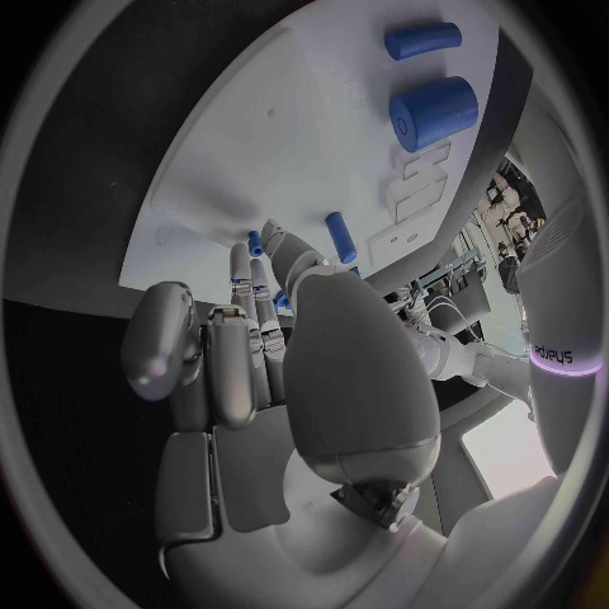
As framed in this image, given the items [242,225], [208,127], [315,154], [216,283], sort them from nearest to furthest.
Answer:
[208,127]
[315,154]
[242,225]
[216,283]

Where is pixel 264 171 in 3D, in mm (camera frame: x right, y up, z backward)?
(-24, 71, -102)

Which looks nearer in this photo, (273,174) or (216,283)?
(273,174)

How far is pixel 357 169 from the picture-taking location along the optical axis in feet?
0.399

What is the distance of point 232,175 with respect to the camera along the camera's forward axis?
0.095 meters

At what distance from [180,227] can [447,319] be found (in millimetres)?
1705

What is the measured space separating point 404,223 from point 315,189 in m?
0.155

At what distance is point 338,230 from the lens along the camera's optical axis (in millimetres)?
143

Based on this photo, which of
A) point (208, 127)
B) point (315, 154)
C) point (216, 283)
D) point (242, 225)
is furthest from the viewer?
point (216, 283)

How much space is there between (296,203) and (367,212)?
9.1cm

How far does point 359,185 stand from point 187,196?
14.2 cm

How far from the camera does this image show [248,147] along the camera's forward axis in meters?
0.083

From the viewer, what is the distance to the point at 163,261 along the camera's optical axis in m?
0.131

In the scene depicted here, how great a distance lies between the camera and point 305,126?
0.083 m

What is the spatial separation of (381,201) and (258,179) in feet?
0.444

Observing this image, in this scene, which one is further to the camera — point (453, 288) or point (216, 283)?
point (453, 288)

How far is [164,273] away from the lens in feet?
0.471

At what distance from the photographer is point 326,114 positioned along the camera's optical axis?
0.259ft

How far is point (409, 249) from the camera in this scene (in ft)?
1.014

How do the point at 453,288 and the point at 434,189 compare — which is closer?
the point at 434,189

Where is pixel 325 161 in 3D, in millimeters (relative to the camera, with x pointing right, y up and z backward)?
(19, 84, -109)

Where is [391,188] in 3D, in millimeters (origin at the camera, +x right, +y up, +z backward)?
(93, 94, -144)
